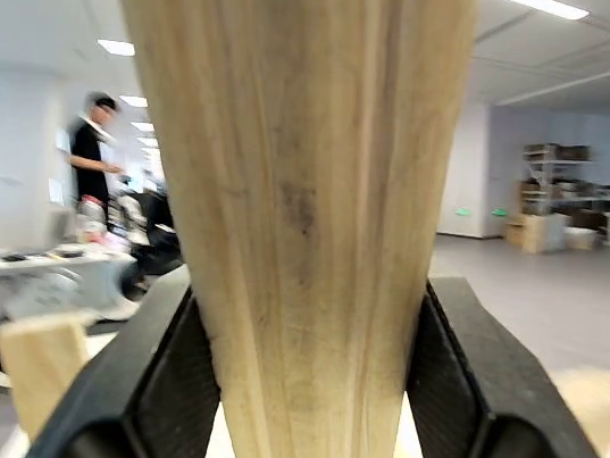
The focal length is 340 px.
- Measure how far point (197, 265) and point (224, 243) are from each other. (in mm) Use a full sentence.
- Measured in 3D, the distance from point (197, 265) to point (224, 243) is 8 millimeters.
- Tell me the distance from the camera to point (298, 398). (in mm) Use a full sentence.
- By my estimate, point (298, 398) is 76 millimeters from the camera.
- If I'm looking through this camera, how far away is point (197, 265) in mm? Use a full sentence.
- The distance from the camera to point (197, 265) is 63 millimeters.
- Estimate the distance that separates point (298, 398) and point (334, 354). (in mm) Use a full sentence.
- Measured point to point, point (298, 398) and point (334, 354) are 16 millimeters apart.
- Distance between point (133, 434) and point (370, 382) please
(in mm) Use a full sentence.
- In the real scene, point (133, 434) and point (370, 382) are separated by 47 millimeters, point to point.
